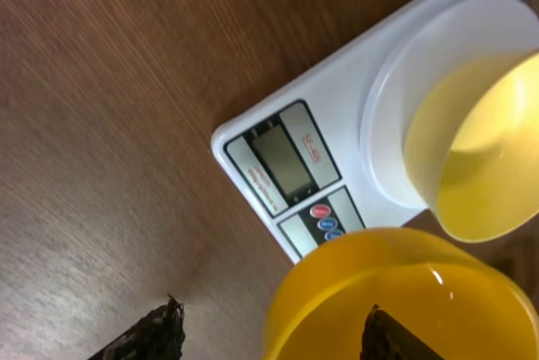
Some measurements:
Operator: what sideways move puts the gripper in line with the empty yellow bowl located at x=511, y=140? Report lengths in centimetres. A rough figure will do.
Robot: Close to 17 centimetres to the right.
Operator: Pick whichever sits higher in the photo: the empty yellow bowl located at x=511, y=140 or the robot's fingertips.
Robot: In the photo, the empty yellow bowl located at x=511, y=140 appears higher than the robot's fingertips.
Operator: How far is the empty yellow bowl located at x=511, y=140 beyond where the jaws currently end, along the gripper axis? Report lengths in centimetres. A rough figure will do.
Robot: Looks like 17 centimetres.
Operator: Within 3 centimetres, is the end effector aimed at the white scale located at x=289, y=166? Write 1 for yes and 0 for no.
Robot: 1
